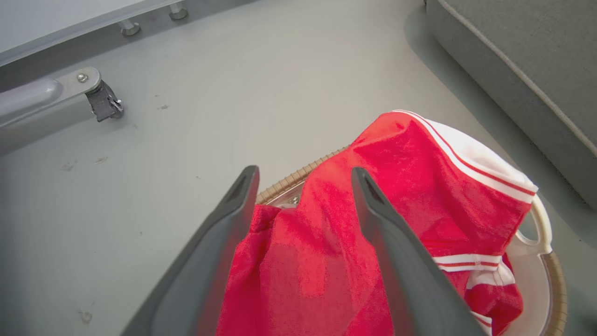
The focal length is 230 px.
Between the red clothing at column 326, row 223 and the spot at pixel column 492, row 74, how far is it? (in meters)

~0.413 meters

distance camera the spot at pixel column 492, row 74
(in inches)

~14.5 inches

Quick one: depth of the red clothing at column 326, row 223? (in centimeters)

~16.8 centimeters

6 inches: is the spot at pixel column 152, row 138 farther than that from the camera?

yes

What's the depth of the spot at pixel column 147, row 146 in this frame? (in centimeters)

~37.6 centimeters

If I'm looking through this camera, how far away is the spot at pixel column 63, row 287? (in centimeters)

~29.7 centimeters

